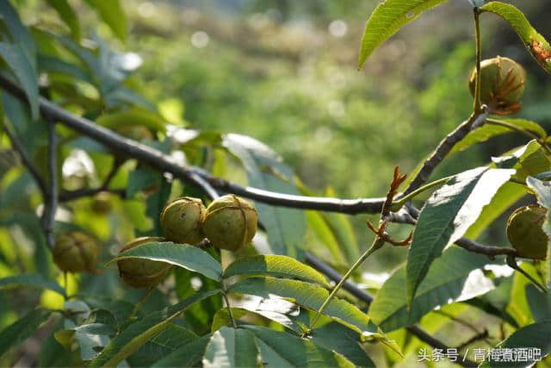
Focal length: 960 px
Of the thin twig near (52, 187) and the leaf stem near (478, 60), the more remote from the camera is the thin twig.
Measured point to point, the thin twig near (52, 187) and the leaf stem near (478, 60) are 15.3 inches apart.
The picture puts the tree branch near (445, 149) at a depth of 23.6 inches.
